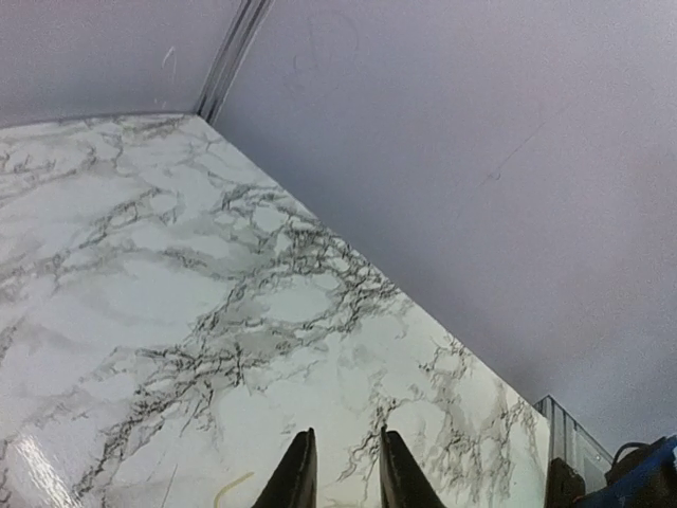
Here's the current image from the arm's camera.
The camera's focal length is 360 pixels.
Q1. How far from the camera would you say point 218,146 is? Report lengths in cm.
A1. Approx. 47.1cm.

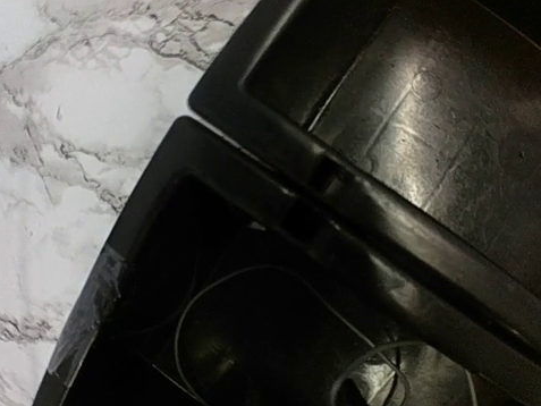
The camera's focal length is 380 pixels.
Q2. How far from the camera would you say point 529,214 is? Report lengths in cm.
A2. Approx. 13.2cm.

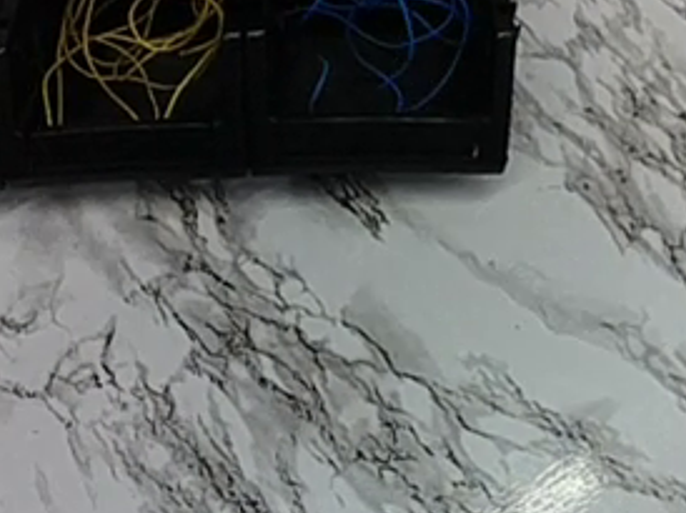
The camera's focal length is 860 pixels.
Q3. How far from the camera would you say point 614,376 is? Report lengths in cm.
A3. Approx. 38.2cm.

